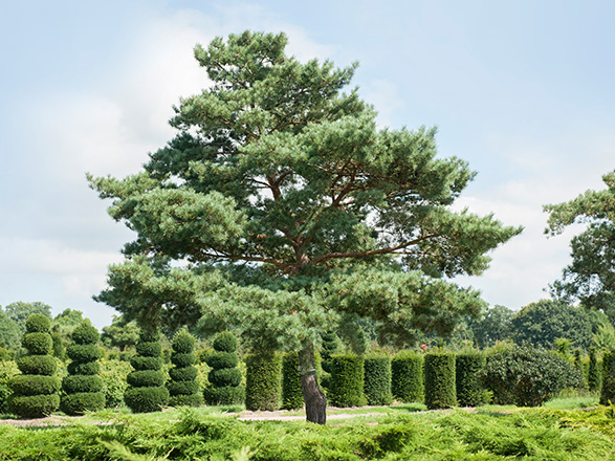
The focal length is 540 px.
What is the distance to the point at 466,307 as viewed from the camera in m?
10.0

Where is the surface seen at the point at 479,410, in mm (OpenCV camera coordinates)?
(4459, 4663, 13971)

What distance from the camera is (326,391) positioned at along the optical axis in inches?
774

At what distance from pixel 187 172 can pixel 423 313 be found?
5.89 metres

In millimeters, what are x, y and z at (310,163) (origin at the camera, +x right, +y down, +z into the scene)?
(56, -1204, 9727)

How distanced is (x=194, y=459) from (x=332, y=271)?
7.42 meters

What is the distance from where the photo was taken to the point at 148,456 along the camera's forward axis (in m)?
2.97

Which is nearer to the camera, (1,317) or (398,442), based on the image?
(398,442)

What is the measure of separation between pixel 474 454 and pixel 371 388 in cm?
1710

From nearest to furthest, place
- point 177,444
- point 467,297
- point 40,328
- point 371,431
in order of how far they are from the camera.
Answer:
point 177,444 < point 371,431 < point 467,297 < point 40,328

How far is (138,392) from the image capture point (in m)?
17.1

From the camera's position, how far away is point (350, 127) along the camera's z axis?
9.24m

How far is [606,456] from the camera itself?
3.27 metres

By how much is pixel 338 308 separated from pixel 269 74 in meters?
5.40

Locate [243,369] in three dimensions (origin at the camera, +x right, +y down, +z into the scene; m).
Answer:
(-2.77, 6.02, 23.32)

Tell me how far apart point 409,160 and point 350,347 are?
12.8 feet

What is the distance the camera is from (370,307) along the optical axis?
9.89 meters

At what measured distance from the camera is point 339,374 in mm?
18878

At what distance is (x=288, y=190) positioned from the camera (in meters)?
11.2

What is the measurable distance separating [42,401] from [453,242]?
12.9 meters

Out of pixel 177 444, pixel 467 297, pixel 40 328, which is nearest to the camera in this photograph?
pixel 177 444

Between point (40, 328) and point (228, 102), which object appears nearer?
point (228, 102)
